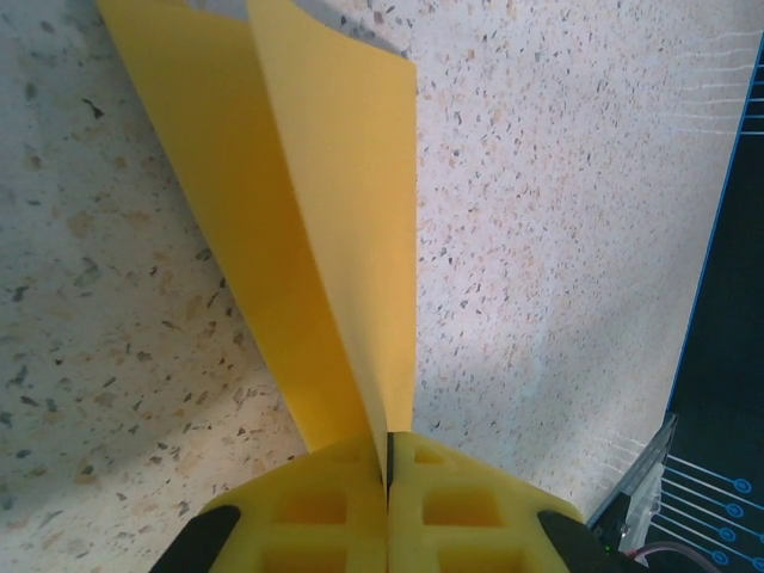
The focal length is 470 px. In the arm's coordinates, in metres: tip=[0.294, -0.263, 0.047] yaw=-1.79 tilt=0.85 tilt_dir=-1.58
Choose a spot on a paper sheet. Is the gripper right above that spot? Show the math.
Paper sheet: pixel (316, 227)
Going straight down, the gripper lands at: (284, 394)
Offset right in the picture ~ 0.010 m
Offset up in the picture ~ 0.041 m
Picture right, in the arm's axes = (cos(yaw), sin(yaw)) = (cos(-1.79), sin(-1.79)) = (-0.217, -0.976)
Picture up, in the arm's axes = (-sin(yaw), cos(yaw)) = (0.976, -0.217)
Move = offset right * picture right + offset up * picture up = 0.010 * (-0.217, -0.976) + 0.041 * (0.976, -0.217) = (0.038, -0.019) m
Target = tip + move = (0.294, -0.263) + (0.038, -0.019) = (0.332, -0.282) m
Length of the move = sqrt(0.038**2 + (-0.019)**2) = 0.042 m
Lined up (within 0.02 m)? 0.042 >= 0.02, so no
